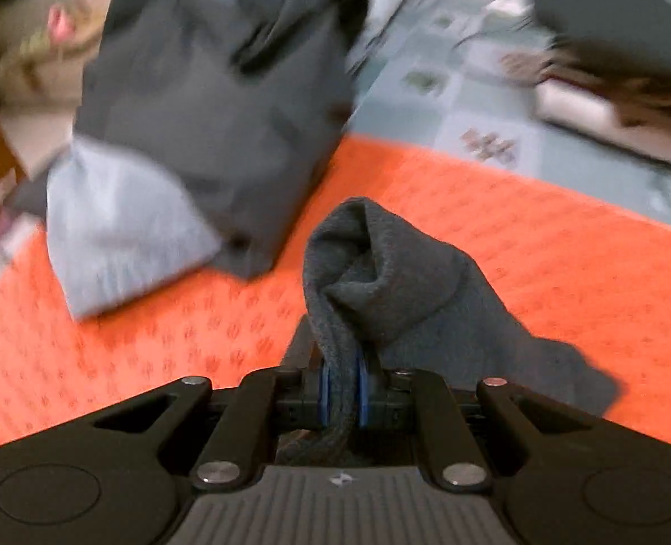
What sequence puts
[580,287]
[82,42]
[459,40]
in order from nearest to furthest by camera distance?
[580,287], [459,40], [82,42]

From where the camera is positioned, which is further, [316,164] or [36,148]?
[36,148]

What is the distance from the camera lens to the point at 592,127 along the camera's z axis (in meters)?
0.349

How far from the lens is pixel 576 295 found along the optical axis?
275mm

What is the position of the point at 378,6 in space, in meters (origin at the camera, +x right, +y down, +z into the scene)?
(0.059, -0.369, 0.499)

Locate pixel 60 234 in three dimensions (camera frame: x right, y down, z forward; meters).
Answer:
(-0.244, -0.031, 0.314)

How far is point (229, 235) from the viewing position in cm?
32.0

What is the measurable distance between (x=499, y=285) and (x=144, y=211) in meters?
0.275

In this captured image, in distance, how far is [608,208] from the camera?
315 mm

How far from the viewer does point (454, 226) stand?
1.074ft

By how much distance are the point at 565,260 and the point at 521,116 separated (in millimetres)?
200

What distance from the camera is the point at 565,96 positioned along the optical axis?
1.139ft

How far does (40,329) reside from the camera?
325 millimetres

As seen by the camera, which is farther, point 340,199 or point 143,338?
point 340,199

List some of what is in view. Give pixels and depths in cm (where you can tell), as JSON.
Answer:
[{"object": "pale table", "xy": [466, 98], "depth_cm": 43.7}, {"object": "grey garment", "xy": [399, 283]}, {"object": "orange tablecloth", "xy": [607, 277], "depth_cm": 27.8}]

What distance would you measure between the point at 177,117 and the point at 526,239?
304 millimetres

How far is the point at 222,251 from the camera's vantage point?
32.8cm

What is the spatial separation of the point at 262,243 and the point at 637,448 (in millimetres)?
280
